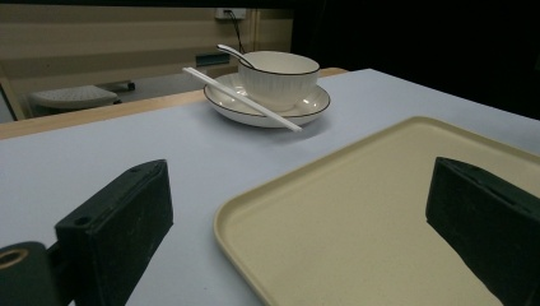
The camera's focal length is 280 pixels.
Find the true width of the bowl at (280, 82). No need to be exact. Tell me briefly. To fit around the bowl at (280, 82), the fingers should spread 10 cm.
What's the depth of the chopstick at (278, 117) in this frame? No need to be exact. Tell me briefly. Looking through the camera, the chopstick at (278, 117) is about 31 cm away.
